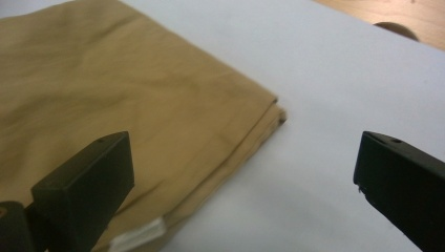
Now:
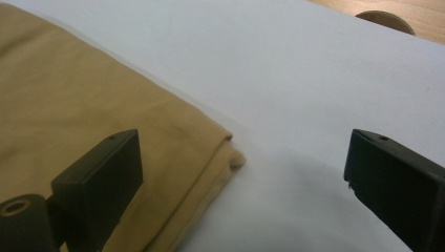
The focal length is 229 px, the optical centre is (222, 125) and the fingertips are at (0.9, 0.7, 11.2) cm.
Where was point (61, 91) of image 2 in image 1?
[150, 60]
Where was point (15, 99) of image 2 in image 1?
[118, 62]
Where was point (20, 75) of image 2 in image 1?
[120, 45]
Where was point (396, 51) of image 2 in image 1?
[403, 53]
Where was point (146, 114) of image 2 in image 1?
[215, 80]
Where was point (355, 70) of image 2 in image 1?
[370, 64]
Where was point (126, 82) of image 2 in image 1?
[199, 57]
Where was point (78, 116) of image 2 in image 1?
[164, 77]
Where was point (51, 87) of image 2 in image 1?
[143, 56]
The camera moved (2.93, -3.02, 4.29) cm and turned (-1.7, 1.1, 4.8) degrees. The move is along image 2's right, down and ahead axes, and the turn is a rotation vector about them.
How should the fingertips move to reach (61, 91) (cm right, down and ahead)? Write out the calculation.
Match in image 1: (150, 60)
Lens distortion: small
Without the rotation = (150, 60) rotated by (1.7, -1.1, -4.8) degrees = (139, 59)
Parallax in x = 139 - 61 = 78 px
Pixels from centre = 139 - 222 = -83 px
Depth = (focal length × move right - pixels from centre × move ahead) / parallax = (229 × 2.93 - (-83) × 4.29) / 78 = (670.97 - (-356.07)) / 78 = 1027.04 / 78 = 13.2 cm
Right of the camera = (x - centre x) × depth / focal length = (61 - 222) × 13.2 / 229 = -9.3 cm
Down from the camera = (y - centre y) × depth / focal length = (91 - 125) × 13.2 / 229 = -2.0 cm
Offset = (right, down, depth) - fingertips = (-9.3, -2.0, 13.2) - (0.9, 0.7, 11.2) = (-10.2, -2.7, 2.0) cm
Between the fingers? no
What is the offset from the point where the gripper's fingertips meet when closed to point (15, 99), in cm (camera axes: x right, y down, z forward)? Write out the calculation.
Match in image 1: (118, 62)
Lens distortion: small
Without the rotation = (118, 62) rotated by (1.7, -1.1, -4.8) degrees = (106, 63)
Parallax in x = 106 - 15 = 91 px
Pixels from centre = 106 - 222 = -116 px
Depth = (focal length × move right - pixels from centre × move ahead) / parallax = (229 × 2.93 - (-116) × 4.29) / 91 = (670.97 - (-497.64)) / 91 = 1168.61 / 91 = 12.8 cm
Right of the camera = (x - centre x) × depth / focal length = (15 - 222) × 12.8 / 229 = -11.6 cm
Down from the camera = (y - centre y) × depth / focal length = (99 - 125) × 12.8 / 229 = -1.5 cm
Offset = (right, down, depth) - fingertips = (-11.6, -1.5, 12.8) - (0.9, 0.7, 11.2) = (-12.5, -2.2, 1.6) cm
Between the fingers? no
